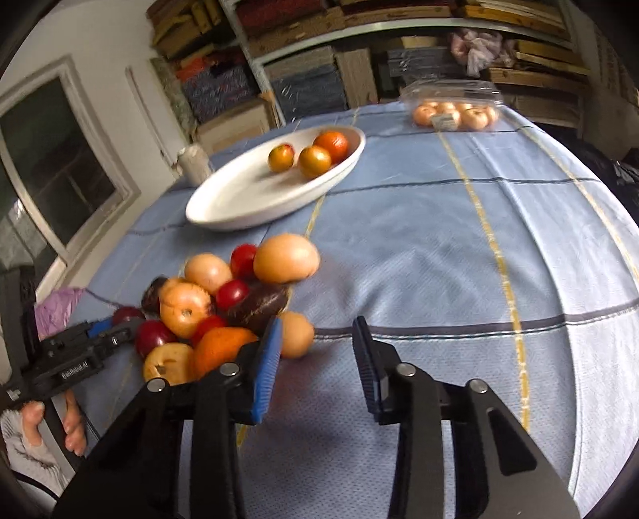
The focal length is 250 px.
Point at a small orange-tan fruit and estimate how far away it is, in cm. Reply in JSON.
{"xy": [295, 333], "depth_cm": 13.8}
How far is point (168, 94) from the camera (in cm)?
115.2
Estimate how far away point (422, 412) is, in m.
0.052
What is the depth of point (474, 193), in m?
0.195
